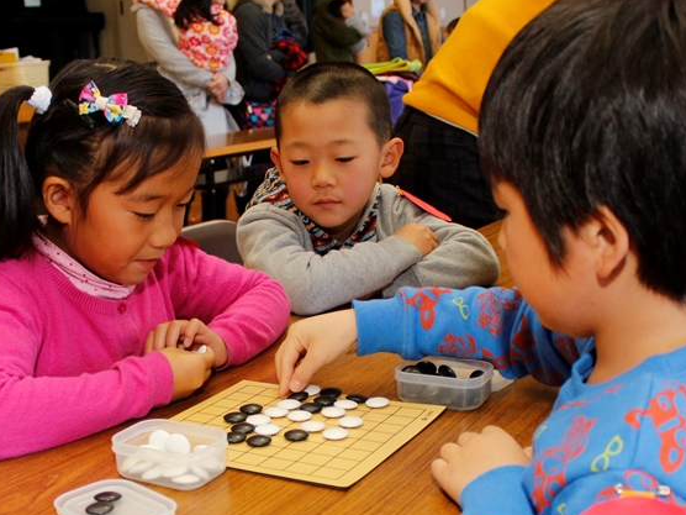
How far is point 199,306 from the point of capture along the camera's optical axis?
1550mm

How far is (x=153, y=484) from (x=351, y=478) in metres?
0.21

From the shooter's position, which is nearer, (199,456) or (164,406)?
(199,456)

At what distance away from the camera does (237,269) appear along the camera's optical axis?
1.55 m

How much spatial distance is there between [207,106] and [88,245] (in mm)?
4315

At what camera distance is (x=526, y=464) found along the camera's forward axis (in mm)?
829

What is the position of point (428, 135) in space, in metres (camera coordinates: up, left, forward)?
(0.34, -0.24, 2.42)

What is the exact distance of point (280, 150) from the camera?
5.75 ft

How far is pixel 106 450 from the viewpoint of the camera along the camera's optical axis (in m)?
0.99

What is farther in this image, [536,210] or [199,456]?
[199,456]

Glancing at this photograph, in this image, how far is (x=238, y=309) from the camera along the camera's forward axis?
4.58 feet

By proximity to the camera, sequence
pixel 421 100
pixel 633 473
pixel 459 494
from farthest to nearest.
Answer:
1. pixel 421 100
2. pixel 459 494
3. pixel 633 473

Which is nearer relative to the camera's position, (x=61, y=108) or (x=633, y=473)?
(x=633, y=473)

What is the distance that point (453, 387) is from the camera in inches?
41.0

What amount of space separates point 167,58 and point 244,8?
2.48 feet

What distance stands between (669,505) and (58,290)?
934 mm

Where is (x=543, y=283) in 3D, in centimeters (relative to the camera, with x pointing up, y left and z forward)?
(-2, -18, 77)

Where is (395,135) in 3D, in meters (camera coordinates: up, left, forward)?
(0.37, -0.16, 2.58)

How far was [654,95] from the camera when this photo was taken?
663mm

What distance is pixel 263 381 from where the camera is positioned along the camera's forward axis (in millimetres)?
1199

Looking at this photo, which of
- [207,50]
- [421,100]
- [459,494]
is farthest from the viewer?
[207,50]

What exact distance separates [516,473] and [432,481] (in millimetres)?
92

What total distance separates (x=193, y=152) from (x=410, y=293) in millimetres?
401
